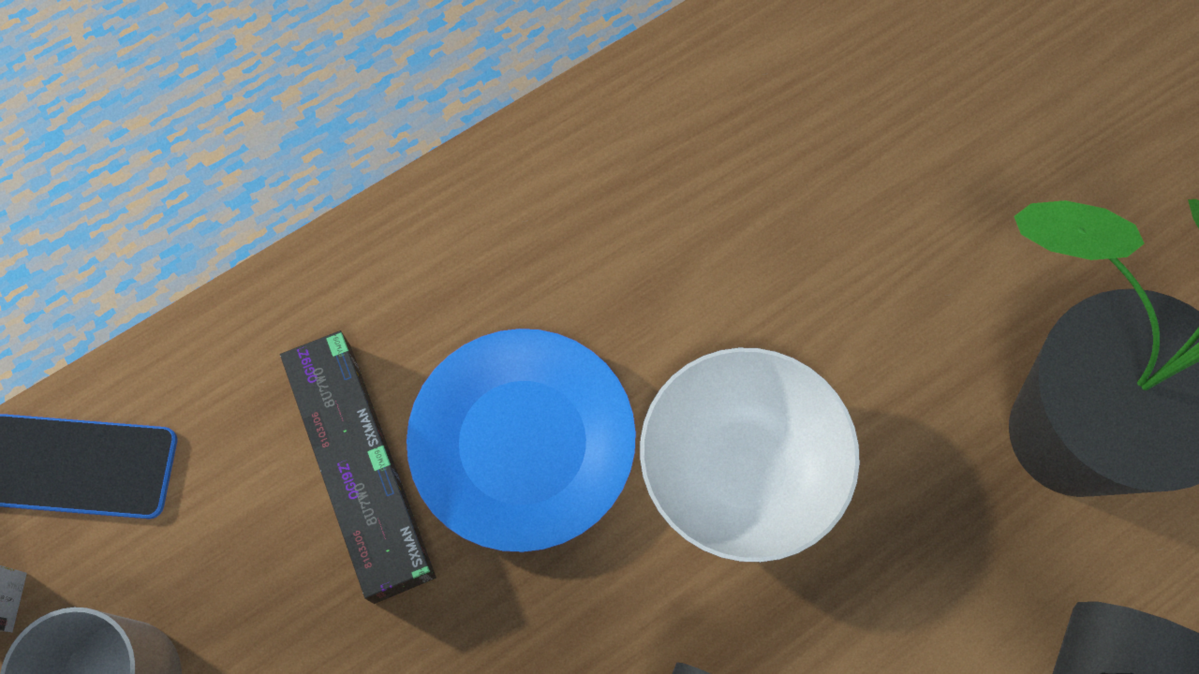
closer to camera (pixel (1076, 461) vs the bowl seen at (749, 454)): pixel (1076, 461)
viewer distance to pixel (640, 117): 101 centimetres
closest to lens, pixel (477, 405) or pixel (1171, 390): pixel (1171, 390)
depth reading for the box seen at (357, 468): 88 centimetres
